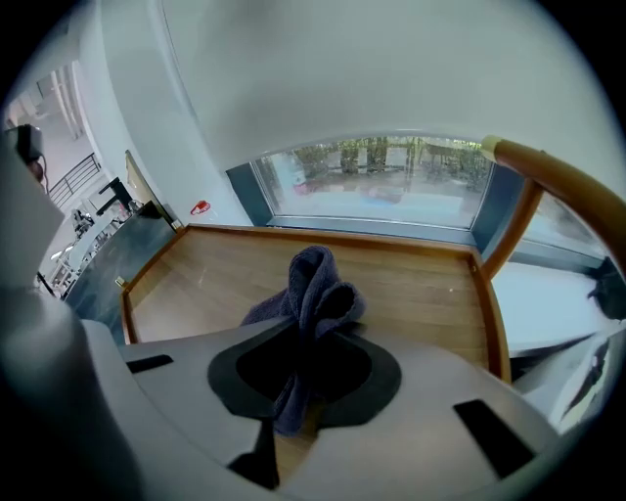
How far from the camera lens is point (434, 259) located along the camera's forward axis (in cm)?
14.4

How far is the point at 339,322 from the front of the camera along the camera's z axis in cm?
8.3

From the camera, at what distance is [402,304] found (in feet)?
0.407

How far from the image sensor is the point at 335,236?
197mm

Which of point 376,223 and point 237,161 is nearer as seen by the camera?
point 237,161

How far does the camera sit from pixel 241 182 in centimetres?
55.3

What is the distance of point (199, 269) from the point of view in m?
0.235

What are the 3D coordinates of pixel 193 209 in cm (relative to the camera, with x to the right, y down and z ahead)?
(-41.5, -12.6, 42.4)

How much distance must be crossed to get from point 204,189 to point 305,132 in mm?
419

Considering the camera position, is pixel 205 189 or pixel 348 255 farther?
pixel 205 189

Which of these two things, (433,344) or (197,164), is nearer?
(433,344)

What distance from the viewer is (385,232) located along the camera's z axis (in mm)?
483

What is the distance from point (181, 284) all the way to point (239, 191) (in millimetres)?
459

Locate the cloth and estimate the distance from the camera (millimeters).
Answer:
(316, 285), 95 millimeters

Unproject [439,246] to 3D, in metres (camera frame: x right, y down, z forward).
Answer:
(0.151, 0.000, 0.142)

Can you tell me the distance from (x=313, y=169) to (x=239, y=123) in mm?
506

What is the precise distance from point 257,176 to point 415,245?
0.675 metres

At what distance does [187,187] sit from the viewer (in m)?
0.390
